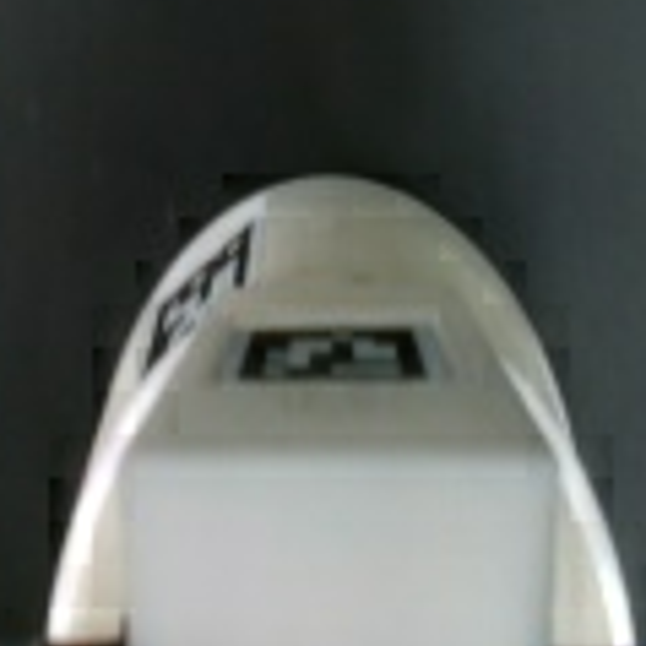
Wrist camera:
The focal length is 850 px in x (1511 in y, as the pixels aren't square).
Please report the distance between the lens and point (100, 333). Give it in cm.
around 16.7 centimeters

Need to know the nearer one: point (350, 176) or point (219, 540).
point (219, 540)

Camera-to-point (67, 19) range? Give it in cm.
around 15.3 centimeters

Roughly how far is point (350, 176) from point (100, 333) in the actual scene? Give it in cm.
around 5.2 centimeters

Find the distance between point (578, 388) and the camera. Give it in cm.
around 17.0 centimeters

